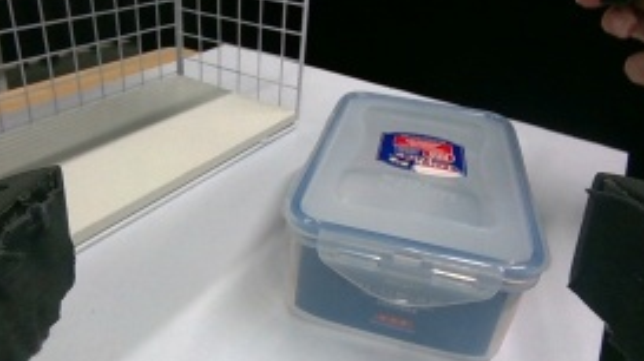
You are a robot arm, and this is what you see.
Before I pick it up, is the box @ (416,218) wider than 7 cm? yes
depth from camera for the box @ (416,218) 25.7 cm
